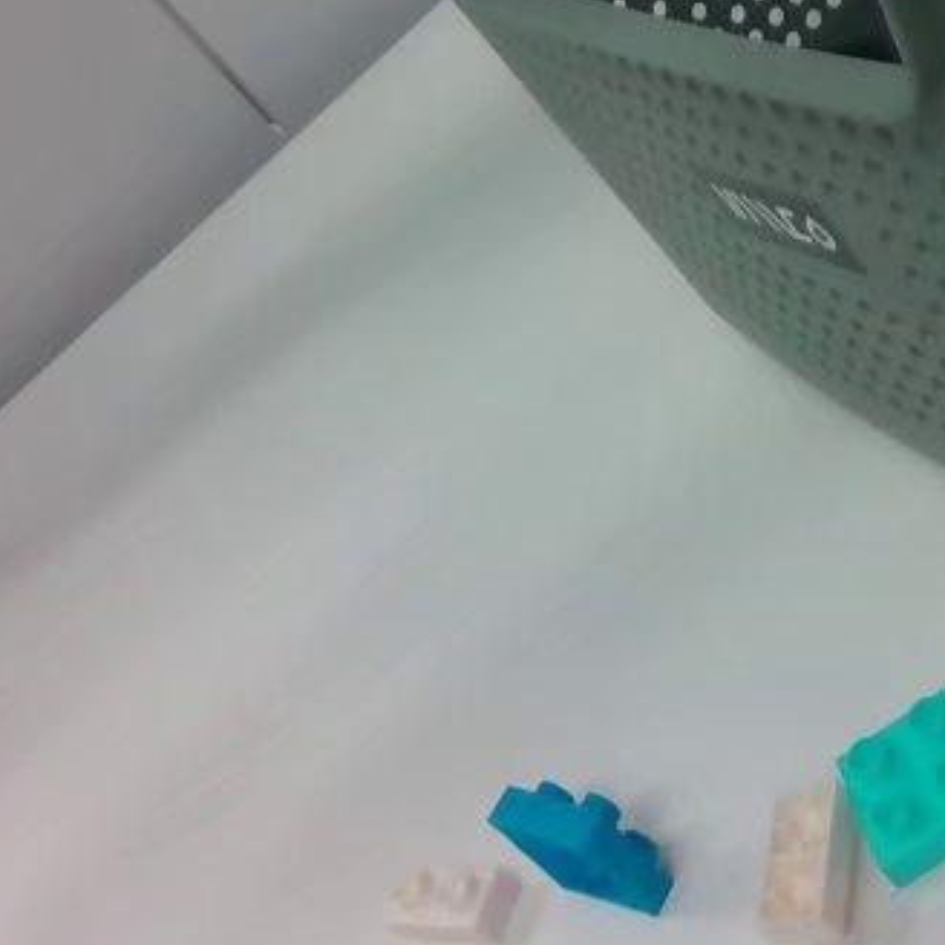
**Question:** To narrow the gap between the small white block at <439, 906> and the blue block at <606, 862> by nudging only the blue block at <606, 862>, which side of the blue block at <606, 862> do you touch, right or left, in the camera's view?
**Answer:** right

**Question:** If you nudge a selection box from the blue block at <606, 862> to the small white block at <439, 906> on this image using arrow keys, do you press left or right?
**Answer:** left

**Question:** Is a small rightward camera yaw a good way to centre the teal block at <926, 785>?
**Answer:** yes

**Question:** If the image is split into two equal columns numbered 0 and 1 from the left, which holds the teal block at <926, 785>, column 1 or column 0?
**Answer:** column 1

